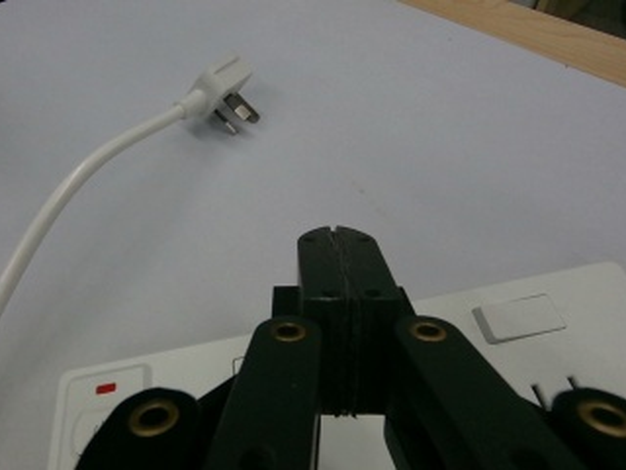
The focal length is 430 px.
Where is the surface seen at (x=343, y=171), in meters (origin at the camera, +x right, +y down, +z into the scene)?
(0.016, -0.035, 0.233)

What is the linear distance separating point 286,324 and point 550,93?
10.55 inches

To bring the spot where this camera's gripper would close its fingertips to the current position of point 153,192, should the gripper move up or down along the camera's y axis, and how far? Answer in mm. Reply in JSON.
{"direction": "up", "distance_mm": 29}

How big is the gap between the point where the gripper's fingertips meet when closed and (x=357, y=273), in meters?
0.026

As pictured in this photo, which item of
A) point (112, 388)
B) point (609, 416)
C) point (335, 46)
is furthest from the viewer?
point (335, 46)

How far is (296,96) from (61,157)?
0.485 feet

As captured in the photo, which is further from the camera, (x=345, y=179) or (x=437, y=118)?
(x=437, y=118)

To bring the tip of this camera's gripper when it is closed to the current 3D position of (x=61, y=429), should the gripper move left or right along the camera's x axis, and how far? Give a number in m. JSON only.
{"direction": "left", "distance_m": 0.086}

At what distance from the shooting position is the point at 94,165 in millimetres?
179

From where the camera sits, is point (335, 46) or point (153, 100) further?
point (335, 46)

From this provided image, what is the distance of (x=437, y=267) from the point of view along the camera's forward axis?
0.196 m

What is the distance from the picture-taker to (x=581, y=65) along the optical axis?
1.042ft

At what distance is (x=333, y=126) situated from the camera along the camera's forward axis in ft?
0.839

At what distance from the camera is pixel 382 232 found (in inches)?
8.21

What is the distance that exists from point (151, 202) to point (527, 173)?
0.200 metres

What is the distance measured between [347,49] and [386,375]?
27.6 cm

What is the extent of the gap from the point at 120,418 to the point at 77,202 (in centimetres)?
20.2

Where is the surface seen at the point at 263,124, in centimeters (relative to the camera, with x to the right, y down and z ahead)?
(-3.0, -6.7, 25.8)

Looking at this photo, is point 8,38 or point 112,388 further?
point 8,38

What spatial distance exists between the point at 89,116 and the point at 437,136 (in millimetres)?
218

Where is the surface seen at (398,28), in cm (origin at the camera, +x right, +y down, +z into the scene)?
(6.4, -15.5, 31.9)

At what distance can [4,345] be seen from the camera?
17.7 centimetres

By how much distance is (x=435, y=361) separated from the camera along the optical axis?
0.064 m

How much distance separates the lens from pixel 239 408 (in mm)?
54

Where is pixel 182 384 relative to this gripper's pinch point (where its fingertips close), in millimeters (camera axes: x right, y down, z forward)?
(-48, 44, 29)

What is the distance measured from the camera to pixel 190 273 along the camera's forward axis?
0.197m

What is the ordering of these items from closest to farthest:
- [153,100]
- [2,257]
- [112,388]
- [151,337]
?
[112,388] < [151,337] < [2,257] < [153,100]
